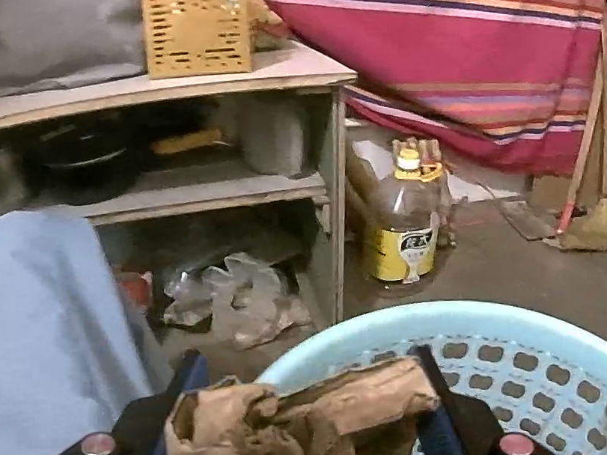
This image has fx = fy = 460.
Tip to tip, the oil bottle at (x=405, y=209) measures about 348 millimetres.
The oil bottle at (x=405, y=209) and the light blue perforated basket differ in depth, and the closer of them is the light blue perforated basket.
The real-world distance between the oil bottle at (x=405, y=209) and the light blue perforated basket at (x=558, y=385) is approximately 767 millimetres.
